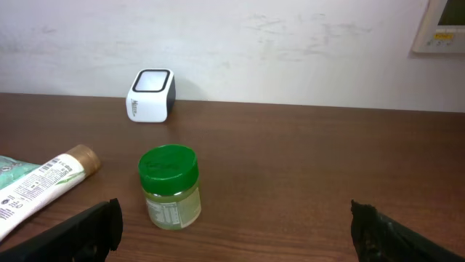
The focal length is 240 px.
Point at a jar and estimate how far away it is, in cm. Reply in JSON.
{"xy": [168, 169], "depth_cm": 25.5}
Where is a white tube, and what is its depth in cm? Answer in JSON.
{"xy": [36, 189], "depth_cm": 29.5}
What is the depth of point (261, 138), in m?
0.474
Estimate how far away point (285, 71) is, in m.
0.582
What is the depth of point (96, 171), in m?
0.375
